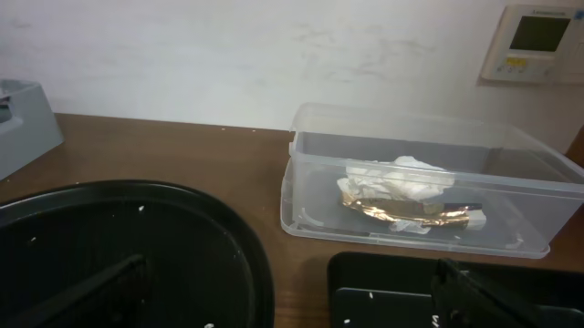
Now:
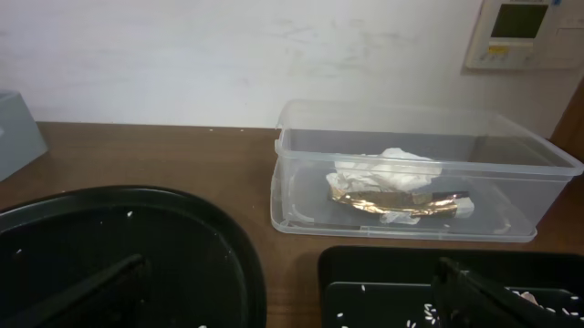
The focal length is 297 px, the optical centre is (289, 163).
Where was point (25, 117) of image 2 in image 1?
[44, 107]
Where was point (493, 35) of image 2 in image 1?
[512, 46]
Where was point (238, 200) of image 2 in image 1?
[248, 201]
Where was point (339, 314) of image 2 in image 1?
[346, 320]
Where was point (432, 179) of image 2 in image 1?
[444, 190]
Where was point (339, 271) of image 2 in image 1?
[348, 276]
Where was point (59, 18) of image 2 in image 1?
[82, 13]
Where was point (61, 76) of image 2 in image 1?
[80, 70]
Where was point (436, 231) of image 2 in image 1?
[446, 242]
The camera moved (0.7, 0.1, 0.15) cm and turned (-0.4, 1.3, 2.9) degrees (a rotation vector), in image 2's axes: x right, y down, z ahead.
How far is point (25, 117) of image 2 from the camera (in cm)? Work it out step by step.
In image 1: (44, 107)
Lens distortion: small
Without the rotation = (44, 107) rotated by (0.4, -1.3, -2.9) degrees = (30, 117)
Shift in x = 30 − 25 = 5 px, too small to triangulate
Depth ≈ 47.6 cm
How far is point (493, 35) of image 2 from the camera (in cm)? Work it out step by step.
In image 1: (512, 46)
Lens distortion: small
Without the rotation = (512, 46) rotated by (0.4, -1.3, -2.9) degrees = (496, 35)
Shift in x = 496 − 493 = 3 px, too small to triangulate
Depth ≈ 52.6 cm
